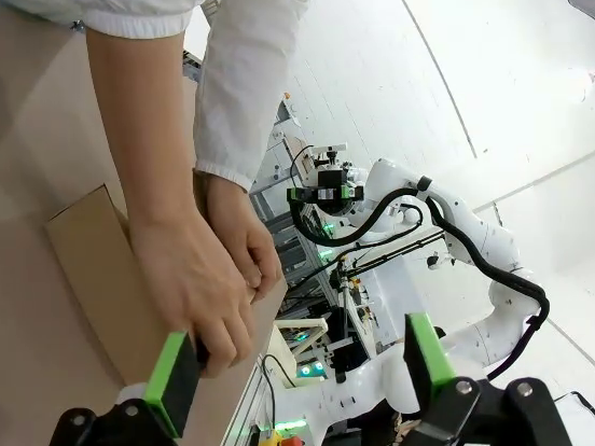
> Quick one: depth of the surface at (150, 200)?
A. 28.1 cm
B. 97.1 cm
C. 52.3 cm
A
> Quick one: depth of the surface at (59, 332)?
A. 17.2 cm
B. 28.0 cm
B
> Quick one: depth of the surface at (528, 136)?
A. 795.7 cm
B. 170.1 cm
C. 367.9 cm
C
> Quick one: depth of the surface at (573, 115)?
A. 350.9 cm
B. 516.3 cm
A
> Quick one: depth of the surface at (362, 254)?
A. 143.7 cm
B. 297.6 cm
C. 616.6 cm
B
